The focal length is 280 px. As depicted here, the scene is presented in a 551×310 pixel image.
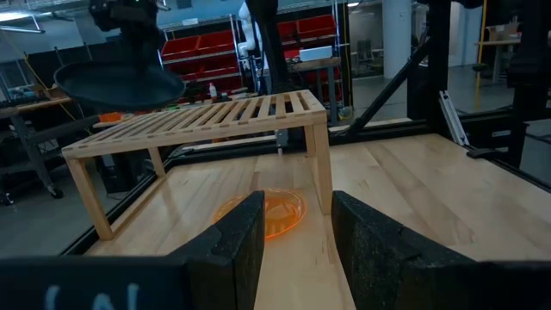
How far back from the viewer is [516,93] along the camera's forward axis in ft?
2.214

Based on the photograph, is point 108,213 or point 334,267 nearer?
point 334,267

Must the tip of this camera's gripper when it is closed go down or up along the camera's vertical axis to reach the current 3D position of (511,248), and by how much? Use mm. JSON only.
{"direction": "down", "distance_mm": 87}

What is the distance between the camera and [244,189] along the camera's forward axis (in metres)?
0.583

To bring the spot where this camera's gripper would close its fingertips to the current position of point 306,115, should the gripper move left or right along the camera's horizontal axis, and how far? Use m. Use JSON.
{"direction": "right", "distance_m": 0.030}

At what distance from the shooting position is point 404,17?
431.3 cm

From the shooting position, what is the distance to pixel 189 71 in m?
4.150

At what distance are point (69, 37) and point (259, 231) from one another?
5.561m

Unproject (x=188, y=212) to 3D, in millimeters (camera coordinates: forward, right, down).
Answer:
(526, -167, 103)

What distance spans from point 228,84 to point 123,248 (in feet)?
12.757

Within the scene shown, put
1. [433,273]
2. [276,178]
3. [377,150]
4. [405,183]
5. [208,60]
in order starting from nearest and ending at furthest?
[433,273], [405,183], [276,178], [377,150], [208,60]

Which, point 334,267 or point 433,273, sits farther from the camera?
point 334,267

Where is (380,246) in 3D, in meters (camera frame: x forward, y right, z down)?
(0.067, 0.025, 0.022)

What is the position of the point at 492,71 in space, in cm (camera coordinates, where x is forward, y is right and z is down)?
(418.0, 326.6, -131.6)

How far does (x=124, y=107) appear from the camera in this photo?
432 mm

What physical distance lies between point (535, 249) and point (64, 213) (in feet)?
11.433

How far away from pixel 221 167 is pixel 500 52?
16.473ft

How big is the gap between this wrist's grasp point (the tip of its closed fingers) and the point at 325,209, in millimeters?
352

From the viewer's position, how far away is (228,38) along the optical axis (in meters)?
4.030

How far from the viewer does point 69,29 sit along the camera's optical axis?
4.222m

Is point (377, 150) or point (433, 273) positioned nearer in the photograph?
point (433, 273)

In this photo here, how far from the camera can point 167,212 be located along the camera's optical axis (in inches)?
21.23

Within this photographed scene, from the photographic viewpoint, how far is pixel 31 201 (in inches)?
127.24

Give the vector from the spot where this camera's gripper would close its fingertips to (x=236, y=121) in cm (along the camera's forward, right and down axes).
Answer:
(29.5, -7.0, -7.1)

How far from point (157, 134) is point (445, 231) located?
16.69 inches

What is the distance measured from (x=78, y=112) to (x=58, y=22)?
5.758 ft

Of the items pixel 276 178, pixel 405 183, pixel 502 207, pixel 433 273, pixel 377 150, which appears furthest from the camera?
pixel 377 150
